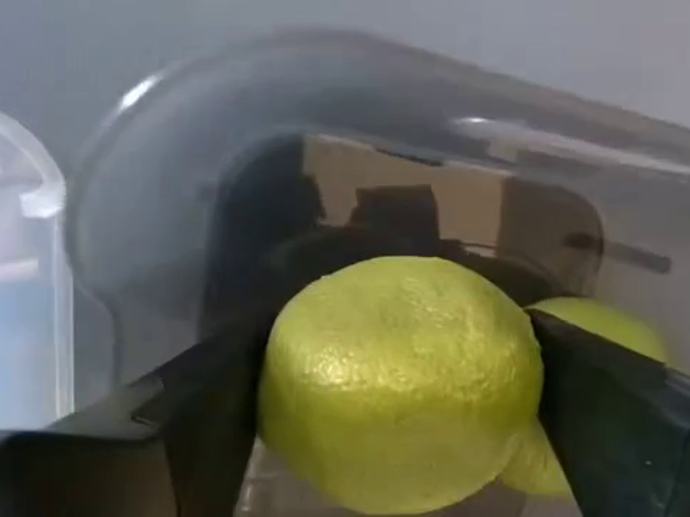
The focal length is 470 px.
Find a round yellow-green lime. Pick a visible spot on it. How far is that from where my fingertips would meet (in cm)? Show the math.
Where the fingertips would meet: pixel (408, 339), depth ≈ 10.9 cm
Round yellow-green lime: pixel (401, 381), depth ≈ 7.6 cm
Ahead = object depth − fingertip depth = 7.6 − 10.9 = -3.3 cm
Right of the fingertips ≈ -0.4 cm
Down from the fingertips ≈ 0.1 cm
Distance = √(ahead² + right² + down²) = √((-3.3)² + (-0.4)² + 0.1²) = 3.3 cm
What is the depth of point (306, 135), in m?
0.12
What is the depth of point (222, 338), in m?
0.09
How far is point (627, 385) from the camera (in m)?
0.07
